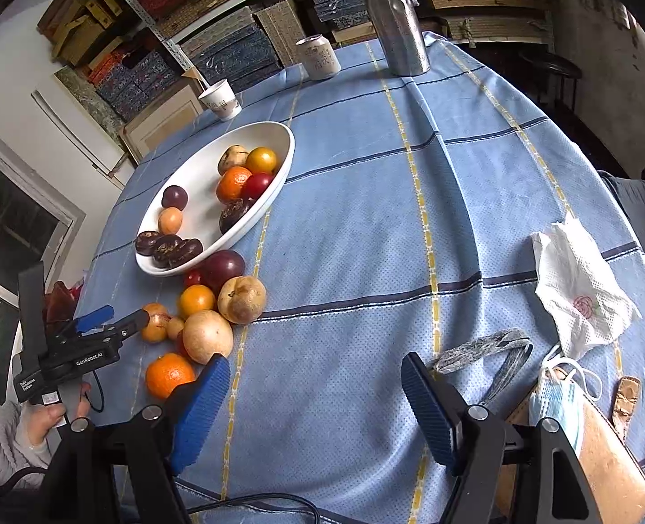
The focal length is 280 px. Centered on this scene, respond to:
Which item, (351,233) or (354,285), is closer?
(354,285)

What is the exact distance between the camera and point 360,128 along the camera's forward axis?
1.044 feet

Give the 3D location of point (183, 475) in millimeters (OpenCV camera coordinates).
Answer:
(-127, 191, 172)

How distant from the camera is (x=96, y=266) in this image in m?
0.451

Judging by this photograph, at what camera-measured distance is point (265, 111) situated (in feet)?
1.540

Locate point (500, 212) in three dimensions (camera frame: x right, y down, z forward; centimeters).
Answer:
(14.6, -4.3, 19.2)

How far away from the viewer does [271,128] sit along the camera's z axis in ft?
1.125

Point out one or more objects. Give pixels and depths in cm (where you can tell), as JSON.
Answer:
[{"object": "tissue", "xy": [580, 288]}, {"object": "face mask", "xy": [557, 401]}, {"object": "grey strap", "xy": [485, 351], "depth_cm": 13.9}, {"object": "white oval plate", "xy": [207, 167], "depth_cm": 39.7}]

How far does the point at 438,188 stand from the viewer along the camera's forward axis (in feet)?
0.738

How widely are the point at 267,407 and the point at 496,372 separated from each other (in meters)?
0.164

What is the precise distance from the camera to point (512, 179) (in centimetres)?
20.1

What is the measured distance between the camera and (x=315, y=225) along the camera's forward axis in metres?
0.259

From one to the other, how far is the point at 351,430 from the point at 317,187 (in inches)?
9.09

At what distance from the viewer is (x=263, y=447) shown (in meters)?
0.167

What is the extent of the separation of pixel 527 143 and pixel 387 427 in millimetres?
288

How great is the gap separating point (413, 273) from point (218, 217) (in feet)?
0.771

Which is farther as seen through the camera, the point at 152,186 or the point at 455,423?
the point at 152,186

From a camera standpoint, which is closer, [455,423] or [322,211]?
[455,423]
